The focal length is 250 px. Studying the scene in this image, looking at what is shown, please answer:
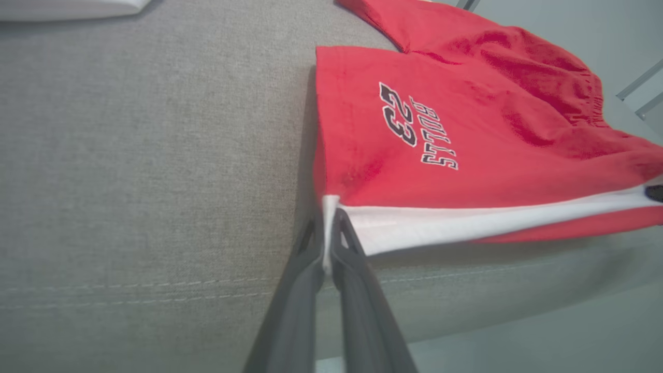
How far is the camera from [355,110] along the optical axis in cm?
14.5

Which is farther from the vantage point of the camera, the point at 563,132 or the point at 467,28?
the point at 467,28

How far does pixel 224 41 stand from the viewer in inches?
6.74

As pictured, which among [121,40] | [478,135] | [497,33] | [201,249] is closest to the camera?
[201,249]

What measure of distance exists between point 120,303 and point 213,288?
3.4cm

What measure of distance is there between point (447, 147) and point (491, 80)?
13.2 cm

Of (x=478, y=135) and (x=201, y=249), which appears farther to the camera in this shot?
(x=478, y=135)

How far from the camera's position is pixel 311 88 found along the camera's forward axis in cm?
17.2

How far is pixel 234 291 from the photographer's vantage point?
0.111 m

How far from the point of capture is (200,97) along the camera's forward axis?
14.4 centimetres

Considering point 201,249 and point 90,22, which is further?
point 90,22

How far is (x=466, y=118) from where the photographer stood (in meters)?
0.201

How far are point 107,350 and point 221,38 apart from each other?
0.183 metres

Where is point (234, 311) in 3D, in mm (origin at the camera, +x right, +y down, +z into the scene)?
(-41, 57, 109)

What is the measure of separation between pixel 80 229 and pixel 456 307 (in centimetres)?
19.5

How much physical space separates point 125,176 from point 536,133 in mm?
287

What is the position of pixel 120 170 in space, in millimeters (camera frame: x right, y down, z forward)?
(-96, -4, 114)

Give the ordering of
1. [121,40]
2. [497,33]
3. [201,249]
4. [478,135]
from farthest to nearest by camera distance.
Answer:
[497,33] > [478,135] > [121,40] > [201,249]

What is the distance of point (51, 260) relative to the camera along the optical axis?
93 mm

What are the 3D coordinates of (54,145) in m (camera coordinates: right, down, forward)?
(-0.125, -0.016, 0.110)

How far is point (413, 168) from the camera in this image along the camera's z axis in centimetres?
14.5

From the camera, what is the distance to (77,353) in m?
0.094

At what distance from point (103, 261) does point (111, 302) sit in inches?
0.65
